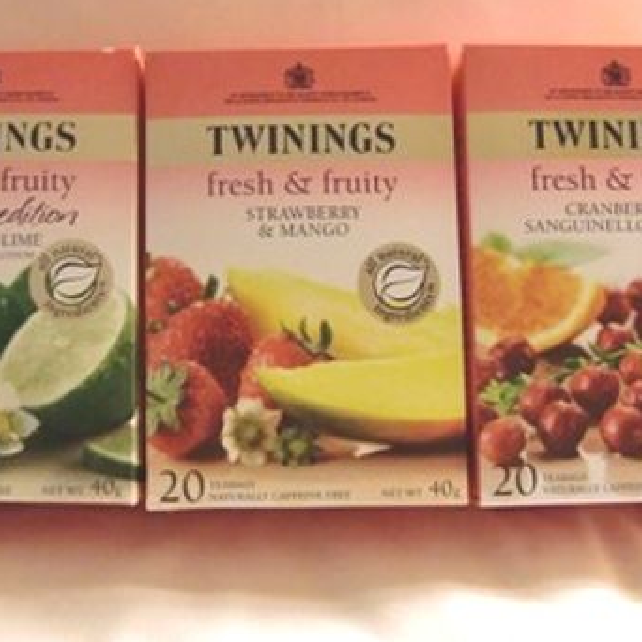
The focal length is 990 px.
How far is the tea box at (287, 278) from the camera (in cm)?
31.0
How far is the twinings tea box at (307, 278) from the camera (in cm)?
31.0
